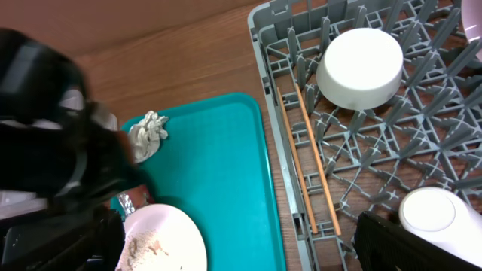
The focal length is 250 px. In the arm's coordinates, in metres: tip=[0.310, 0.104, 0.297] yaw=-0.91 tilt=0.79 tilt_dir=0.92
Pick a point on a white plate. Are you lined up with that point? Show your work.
White plate: at (161, 218)
Going straight down, the gripper lands at: (289, 218)
Gap right in the picture ≈ -0.215 m
Gap up in the picture ≈ -0.001 m
Picture right, in the arm's axes = (cos(yaw), sin(yaw)) = (cos(-0.91), sin(-0.91)) = (0.614, -0.790)
Picture up, in the arm's axes = (-sin(yaw), cos(yaw)) = (0.790, 0.614)
Move = gap right × picture right + gap up × picture up = -0.215 × (0.614, -0.790) + (-0.001) × (0.790, 0.614) = (-0.133, 0.169) m
Goal = tip + move = (0.310, 0.104) + (-0.133, 0.169) = (0.177, 0.273) m
Distance to move = √((-0.133)² + 0.169²) = 0.215 m
Lined up (within 0.02 m)? 0.215 ≥ 0.02, so no
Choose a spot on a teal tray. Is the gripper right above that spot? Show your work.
Teal tray: at (206, 168)
Going straight down, the gripper lands at: (289, 218)
Gap right in the picture ≈ -0.141 m
Gap up in the picture ≈ 0.084 m
Picture right, in the arm's axes = (cos(yaw), sin(yaw)) = (cos(-0.91), sin(-0.91)) = (0.614, -0.790)
Picture up, in the arm's axes = (-sin(yaw), cos(yaw)) = (0.790, 0.614)
Move = gap right × picture right + gap up × picture up = -0.141 × (0.614, -0.790) + 0.084 × (0.790, 0.614) = (-0.020, 0.163) m
Goal = tip + move = (0.310, 0.104) + (-0.020, 0.163) = (0.290, 0.267) m
Distance to move = √((-0.020)² + 0.163²) = 0.164 m
Lined up (within 0.02 m)? 0.164 ≥ 0.02, so no
